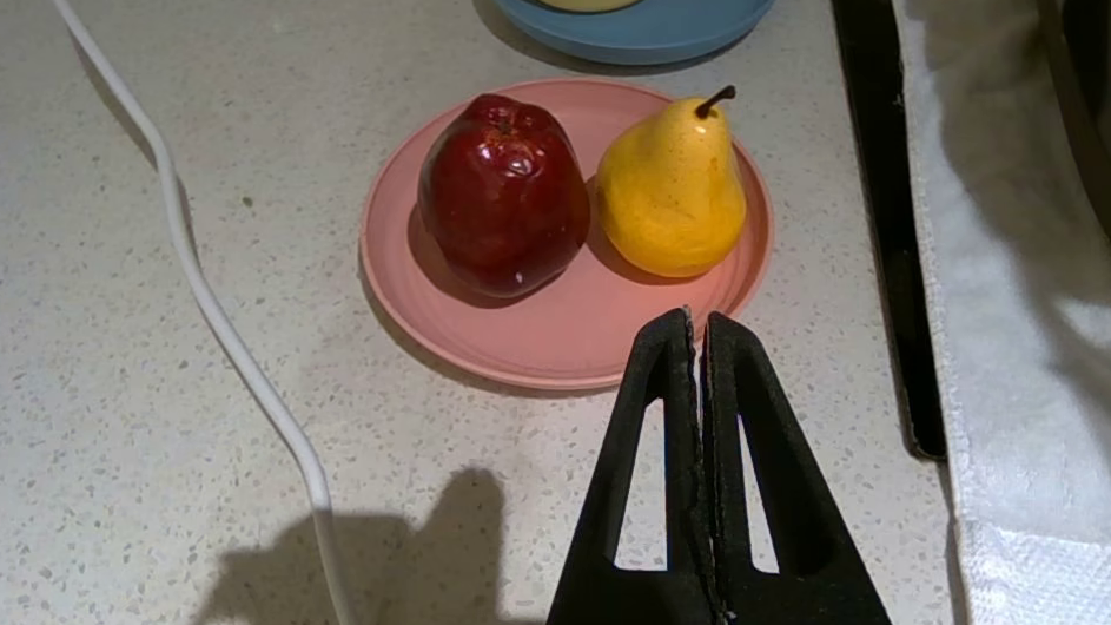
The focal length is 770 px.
Which way across the photo must the red apple be dragged so that it reaches the yellow pear? Choose right or left.
A: left B: right
Answer: B
Compared to the pink plate at x=546, y=342, which way vertically is the yellow pear in the image, down or up?
A: down B: up
Answer: B
Based on the photo, is the yellow pear too wide to grip with fingers that open to 0.04 meters?
A: No B: Yes
Answer: B
Would the red apple be too wide for fingers opened to 0.089 meters?
A: No B: Yes
Answer: A
In this photo, would you say the red apple is down or up from the pink plate at x=546, y=342?
A: up B: down
Answer: A
